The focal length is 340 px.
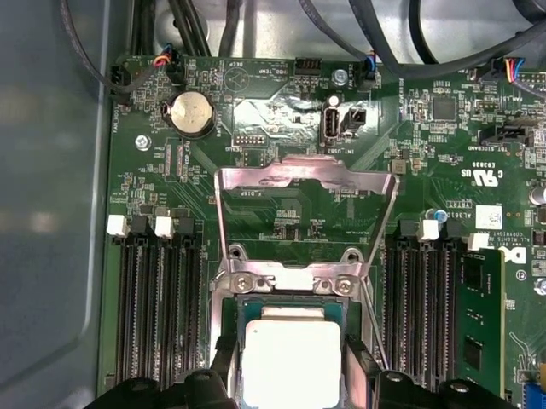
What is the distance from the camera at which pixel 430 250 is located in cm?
15.5

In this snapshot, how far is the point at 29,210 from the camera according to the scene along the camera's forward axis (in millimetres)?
114

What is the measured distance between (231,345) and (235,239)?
0.047m

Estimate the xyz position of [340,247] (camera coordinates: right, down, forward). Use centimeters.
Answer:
(3.3, 1.9, 16.1)

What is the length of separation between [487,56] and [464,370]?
0.144m

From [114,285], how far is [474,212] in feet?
0.575

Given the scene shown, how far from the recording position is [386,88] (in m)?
0.165

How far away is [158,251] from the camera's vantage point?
156 mm

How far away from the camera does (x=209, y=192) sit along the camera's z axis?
0.532 feet

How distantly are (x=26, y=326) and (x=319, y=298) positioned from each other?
0.113 meters

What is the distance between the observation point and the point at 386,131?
16.4 cm

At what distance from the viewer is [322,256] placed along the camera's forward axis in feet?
0.529

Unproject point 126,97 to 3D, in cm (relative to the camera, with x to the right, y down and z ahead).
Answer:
(-6.9, -5.3, 16.1)

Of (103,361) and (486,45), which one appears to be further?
(486,45)

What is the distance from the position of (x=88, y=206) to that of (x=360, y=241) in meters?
0.126

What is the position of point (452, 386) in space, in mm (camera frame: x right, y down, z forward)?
(53, 52, 98)

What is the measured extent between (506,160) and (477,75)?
44mm

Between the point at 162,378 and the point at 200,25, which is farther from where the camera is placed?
the point at 200,25

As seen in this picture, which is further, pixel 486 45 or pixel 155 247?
pixel 486 45

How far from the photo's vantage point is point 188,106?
158 mm

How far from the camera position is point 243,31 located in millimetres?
181
